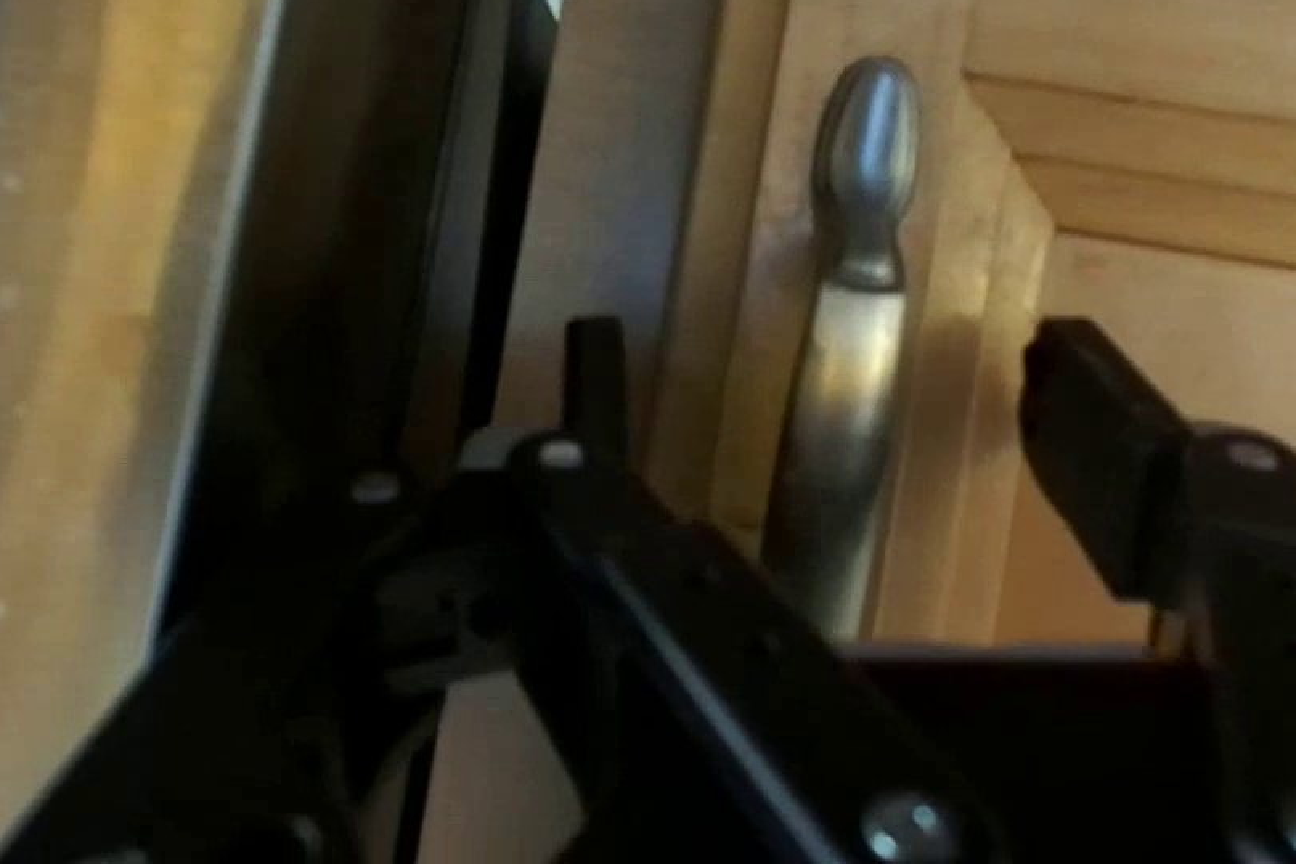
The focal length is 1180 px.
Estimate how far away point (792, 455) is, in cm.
14.9
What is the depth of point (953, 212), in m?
0.173
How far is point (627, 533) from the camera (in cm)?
10.3
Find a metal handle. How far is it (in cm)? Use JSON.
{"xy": [871, 166], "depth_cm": 16.9}
